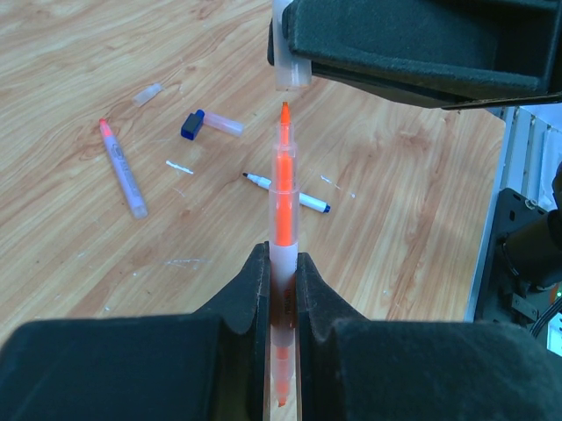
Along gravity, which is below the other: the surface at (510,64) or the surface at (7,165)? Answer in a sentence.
It's the surface at (7,165).
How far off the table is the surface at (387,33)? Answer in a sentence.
Its height is 21.8 cm.
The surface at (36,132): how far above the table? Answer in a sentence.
It's 0.0 cm up.
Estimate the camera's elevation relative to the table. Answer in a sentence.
It's 26.2 cm up.
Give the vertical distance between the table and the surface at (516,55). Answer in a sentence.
Its height is 21.9 cm.
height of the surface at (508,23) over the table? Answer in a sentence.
Its height is 22.4 cm.
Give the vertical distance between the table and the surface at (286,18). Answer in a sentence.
Its height is 21.6 cm.
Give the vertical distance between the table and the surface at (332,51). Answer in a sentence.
Its height is 21.5 cm.
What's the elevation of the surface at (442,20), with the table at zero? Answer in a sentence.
It's 22.1 cm up.
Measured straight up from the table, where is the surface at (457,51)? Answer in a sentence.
Its height is 21.6 cm.
